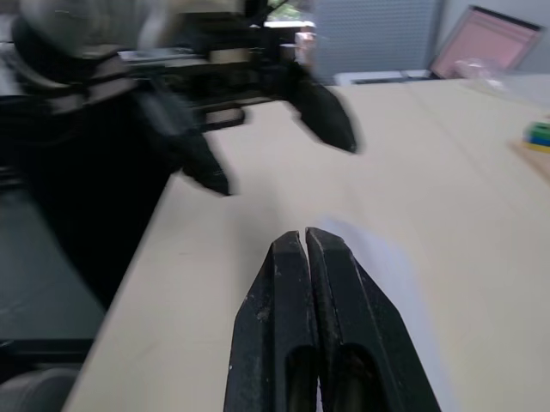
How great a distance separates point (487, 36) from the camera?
0.95 metres

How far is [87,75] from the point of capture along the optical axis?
0.870 ft

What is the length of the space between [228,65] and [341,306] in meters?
0.15

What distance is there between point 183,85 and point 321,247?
0.14m

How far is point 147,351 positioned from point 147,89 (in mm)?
190

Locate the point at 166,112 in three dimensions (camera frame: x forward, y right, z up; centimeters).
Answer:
(15.2, -4.7, 4.2)

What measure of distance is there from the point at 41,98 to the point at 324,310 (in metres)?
0.31

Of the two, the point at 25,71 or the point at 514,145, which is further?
the point at 514,145

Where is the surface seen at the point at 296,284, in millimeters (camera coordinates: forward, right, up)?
(69, 5, -16)

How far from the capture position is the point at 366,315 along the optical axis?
6.2 cm

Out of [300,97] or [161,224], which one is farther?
[161,224]

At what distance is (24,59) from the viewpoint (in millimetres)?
246

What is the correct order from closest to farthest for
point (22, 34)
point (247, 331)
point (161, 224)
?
1. point (247, 331)
2. point (22, 34)
3. point (161, 224)

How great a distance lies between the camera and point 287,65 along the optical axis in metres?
0.19

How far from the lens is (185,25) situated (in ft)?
0.58

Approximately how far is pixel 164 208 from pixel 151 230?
4.2 cm

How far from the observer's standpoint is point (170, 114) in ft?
0.49

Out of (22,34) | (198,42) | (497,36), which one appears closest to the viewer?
(198,42)

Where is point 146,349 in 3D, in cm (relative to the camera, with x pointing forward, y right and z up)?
(25.2, -9.3, -10.8)

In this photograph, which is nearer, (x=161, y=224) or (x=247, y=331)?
(x=247, y=331)

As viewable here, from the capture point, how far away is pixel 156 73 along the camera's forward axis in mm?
164

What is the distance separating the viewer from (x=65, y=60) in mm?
250
